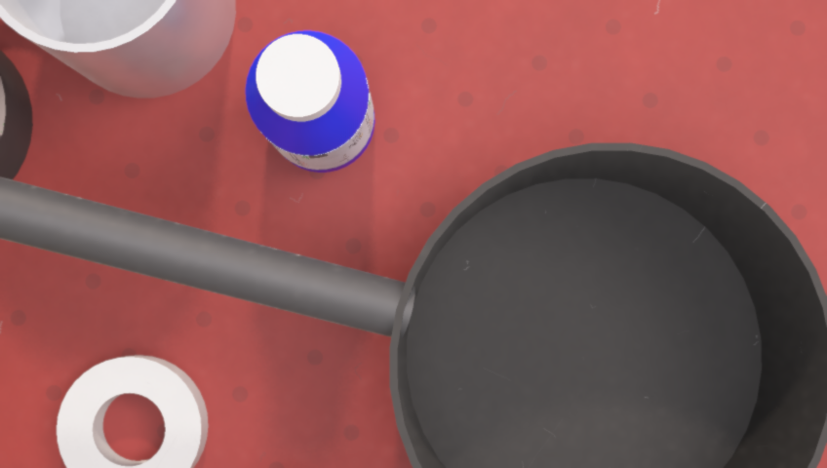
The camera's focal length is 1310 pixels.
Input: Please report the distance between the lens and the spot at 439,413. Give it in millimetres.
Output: From where the picture was taken, the spot at 439,413 is about 585 millimeters away.
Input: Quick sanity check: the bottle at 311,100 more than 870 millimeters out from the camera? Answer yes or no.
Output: No.
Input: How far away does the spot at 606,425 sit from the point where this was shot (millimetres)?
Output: The spot at 606,425 is at a depth of 584 millimeters.
